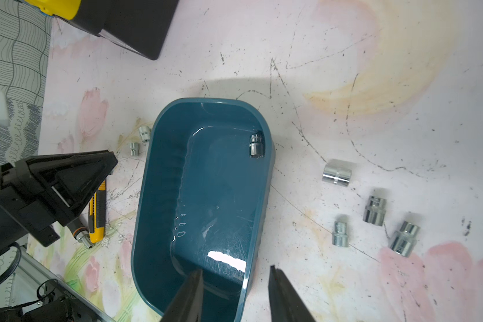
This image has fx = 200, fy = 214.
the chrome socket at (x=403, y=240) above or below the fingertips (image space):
above
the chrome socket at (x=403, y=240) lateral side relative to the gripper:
right
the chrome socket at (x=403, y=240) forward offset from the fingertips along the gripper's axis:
2.9 inches
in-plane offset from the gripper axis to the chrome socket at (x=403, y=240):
6.2 inches to the right, then 1.8 inches down
